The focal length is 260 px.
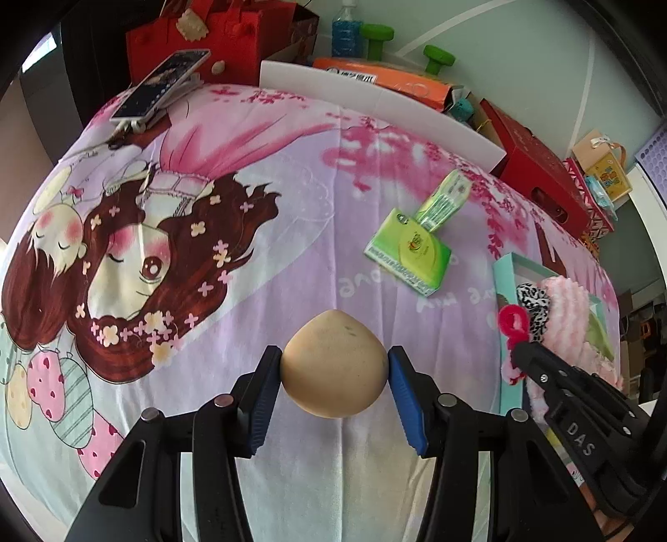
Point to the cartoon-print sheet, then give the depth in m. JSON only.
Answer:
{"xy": [250, 174], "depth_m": 0.207}

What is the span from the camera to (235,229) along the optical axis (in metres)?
0.183

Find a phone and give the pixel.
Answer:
(161,87)

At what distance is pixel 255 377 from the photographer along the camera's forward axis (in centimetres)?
9.1

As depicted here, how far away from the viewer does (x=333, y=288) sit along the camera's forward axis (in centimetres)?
18.3

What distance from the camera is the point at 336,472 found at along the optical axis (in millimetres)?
136

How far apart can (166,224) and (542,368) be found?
0.960 feet

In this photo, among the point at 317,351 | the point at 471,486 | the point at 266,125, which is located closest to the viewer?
the point at 471,486

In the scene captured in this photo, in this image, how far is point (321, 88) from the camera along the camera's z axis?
0.949 feet

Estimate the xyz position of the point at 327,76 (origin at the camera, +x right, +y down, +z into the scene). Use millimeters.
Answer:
(-7, -299, 273)

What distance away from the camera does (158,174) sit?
18.4cm

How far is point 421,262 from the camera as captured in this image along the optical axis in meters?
0.188

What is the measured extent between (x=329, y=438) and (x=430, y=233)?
0.582ft

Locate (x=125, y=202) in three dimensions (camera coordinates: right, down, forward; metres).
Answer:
(-0.184, -0.075, 0.164)

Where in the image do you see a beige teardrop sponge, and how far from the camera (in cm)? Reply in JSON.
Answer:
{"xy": [333, 363], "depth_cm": 10.7}

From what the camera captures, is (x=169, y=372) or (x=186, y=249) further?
(x=186, y=249)

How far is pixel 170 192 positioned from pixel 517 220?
0.422 metres

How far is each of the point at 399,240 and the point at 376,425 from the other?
13.6cm

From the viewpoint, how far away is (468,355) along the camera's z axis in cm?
19.0

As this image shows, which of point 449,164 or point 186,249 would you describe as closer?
point 186,249
